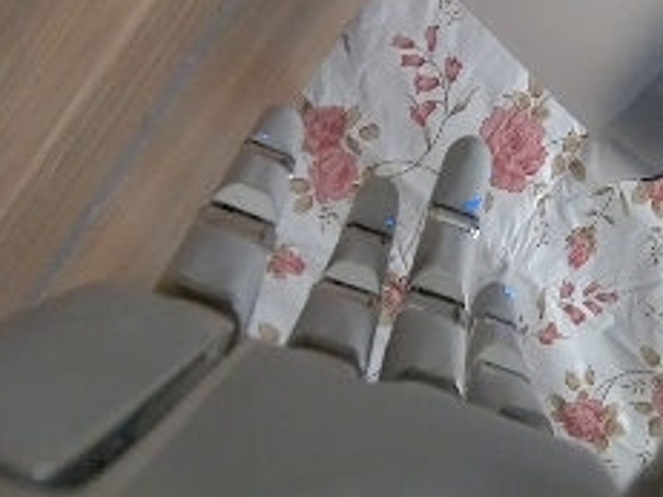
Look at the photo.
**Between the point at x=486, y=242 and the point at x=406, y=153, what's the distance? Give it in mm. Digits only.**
128

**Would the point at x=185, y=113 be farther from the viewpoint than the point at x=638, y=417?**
No

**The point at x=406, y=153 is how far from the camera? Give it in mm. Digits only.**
700

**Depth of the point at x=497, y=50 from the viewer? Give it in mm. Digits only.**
655

